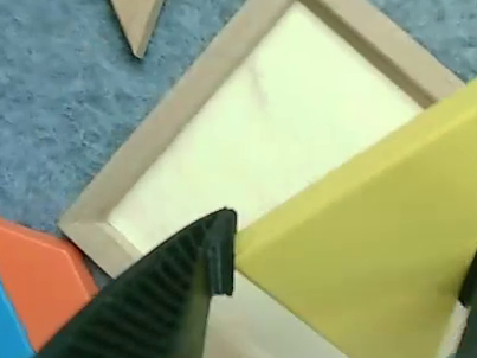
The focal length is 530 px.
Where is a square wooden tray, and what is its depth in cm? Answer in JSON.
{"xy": [309, 75], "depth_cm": 17.5}
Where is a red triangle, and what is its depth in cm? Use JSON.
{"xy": [44, 274], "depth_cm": 17.3}
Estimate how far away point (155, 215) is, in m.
0.177
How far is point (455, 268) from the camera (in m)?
0.108
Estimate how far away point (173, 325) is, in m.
0.088
